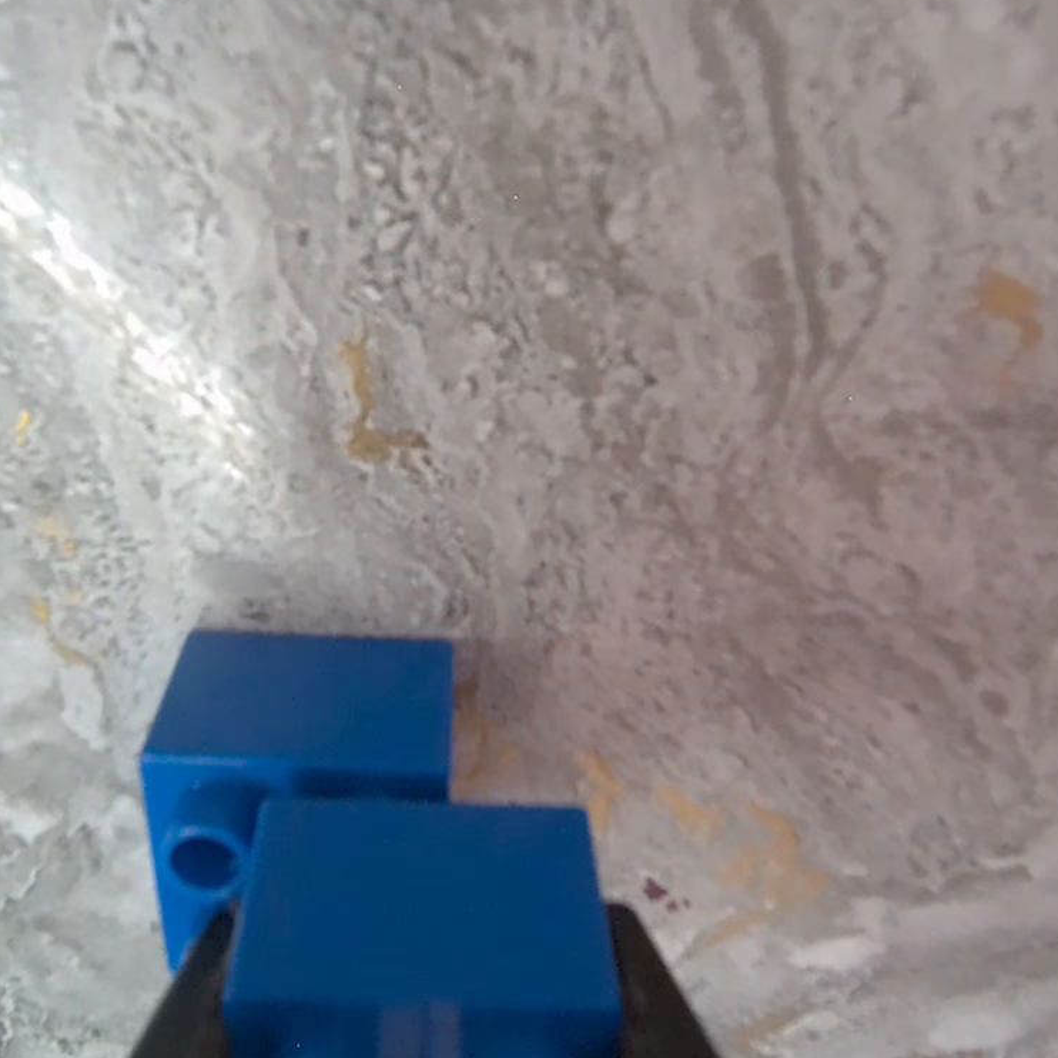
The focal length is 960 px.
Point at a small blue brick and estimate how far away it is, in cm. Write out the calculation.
Pixel: (421, 984)
Endpoints: (229, 1039), (614, 1045)
Size in the image = √((614 - 229)² + (1045 - 1039)²) = 385 px
Actual size ≈ 2.9 cm
Distance from the camera = focal length × actual size / size in the image = 960 × 2.9 / 385 = 7.2 cm
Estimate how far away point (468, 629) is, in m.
0.11
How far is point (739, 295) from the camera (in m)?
0.09
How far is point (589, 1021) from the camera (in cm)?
7.2
